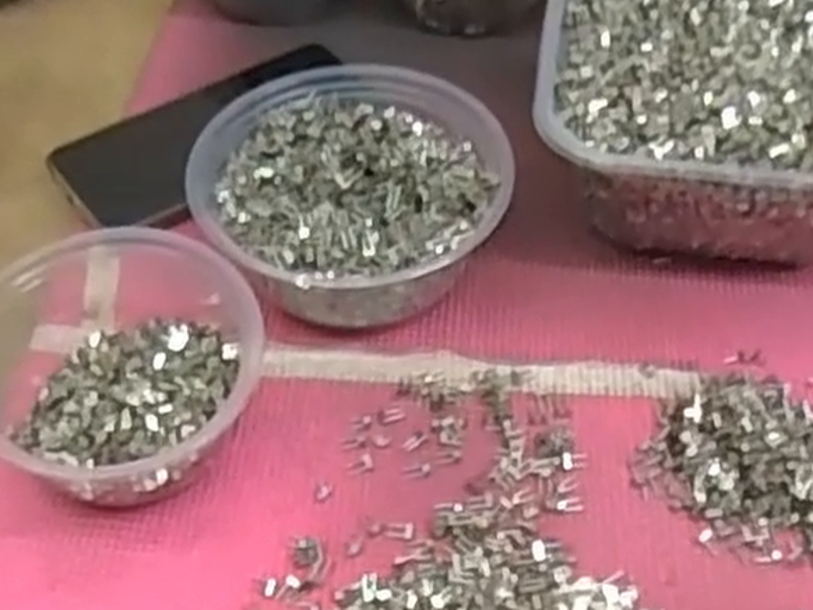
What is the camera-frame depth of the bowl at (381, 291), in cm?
49.5
